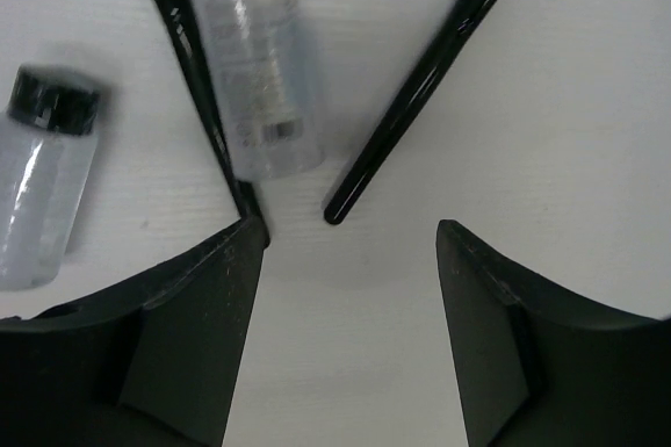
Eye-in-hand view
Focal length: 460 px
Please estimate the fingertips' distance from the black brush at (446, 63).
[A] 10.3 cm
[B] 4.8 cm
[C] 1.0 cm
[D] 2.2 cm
[A] 10.3 cm
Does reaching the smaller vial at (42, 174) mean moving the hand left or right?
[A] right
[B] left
[B] left
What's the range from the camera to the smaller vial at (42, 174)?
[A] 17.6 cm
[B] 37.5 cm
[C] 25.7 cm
[A] 17.6 cm
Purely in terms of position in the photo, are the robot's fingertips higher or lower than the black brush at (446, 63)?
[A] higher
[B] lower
[B] lower
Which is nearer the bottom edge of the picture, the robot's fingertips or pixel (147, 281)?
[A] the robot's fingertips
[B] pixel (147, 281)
[B] pixel (147, 281)
